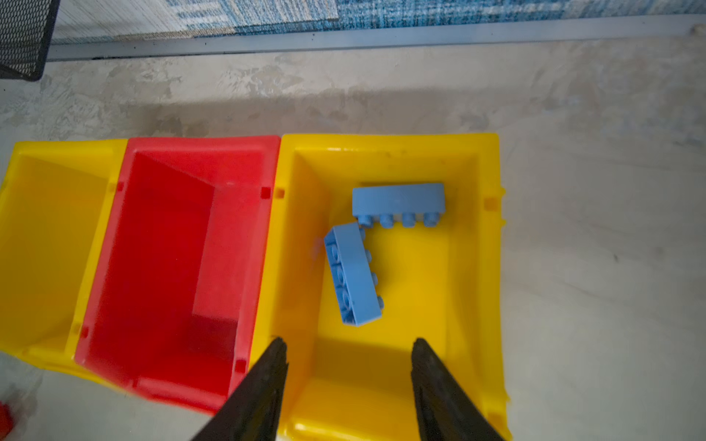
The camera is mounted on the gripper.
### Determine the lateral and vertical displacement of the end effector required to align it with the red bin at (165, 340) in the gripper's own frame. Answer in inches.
To center the red bin at (165, 340) on the tool axis, the gripper moves 5.8 in to the left and 3.4 in down.

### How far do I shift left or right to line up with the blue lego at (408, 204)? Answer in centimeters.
Best guess: 4.2 cm to the right.

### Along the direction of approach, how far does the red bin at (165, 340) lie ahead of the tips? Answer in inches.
3.0 in forward.

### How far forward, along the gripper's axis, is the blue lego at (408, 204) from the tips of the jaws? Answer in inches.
Still 3.6 in.

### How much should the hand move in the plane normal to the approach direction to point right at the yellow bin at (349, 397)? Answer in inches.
To center the yellow bin at (349, 397) on the tool axis, the gripper moves 0.1 in to the right and 3.6 in down.

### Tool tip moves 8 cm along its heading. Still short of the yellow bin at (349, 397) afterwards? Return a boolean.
false

